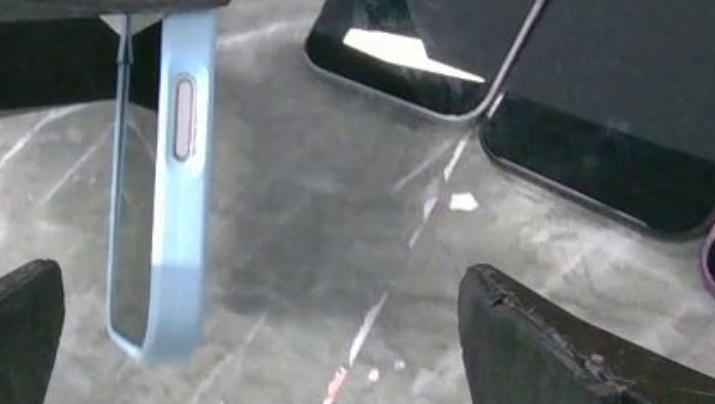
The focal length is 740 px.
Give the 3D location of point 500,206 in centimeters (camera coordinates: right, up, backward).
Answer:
(4.3, -0.1, -23.4)

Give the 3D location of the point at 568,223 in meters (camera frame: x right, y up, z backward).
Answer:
(0.062, -0.006, -0.227)

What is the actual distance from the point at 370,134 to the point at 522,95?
0.168 ft

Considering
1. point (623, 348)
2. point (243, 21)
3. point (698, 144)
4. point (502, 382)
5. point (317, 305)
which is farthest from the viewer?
point (243, 21)

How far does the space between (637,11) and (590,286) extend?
84 millimetres

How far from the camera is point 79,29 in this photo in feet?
0.709

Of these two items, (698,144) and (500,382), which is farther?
(698,144)

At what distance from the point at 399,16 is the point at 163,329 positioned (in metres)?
0.147

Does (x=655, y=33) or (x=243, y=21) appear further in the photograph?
(x=243, y=21)

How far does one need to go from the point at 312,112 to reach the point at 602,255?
106 millimetres

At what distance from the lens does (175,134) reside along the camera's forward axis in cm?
15.2

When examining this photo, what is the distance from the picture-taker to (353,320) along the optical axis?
0.236m

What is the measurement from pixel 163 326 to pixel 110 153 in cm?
15.0

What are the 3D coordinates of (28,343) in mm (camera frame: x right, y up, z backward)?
(-58, -25, -126)

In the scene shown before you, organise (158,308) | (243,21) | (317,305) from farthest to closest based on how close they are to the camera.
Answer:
(243,21), (317,305), (158,308)

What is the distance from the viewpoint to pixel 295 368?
0.237 meters

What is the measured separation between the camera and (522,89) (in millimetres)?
234

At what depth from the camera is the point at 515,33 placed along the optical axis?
239mm

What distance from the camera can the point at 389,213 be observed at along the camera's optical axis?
244 millimetres

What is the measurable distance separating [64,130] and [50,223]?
39 millimetres

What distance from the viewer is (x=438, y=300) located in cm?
23.1

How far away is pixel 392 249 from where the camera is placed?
240mm

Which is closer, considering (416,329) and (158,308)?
(158,308)
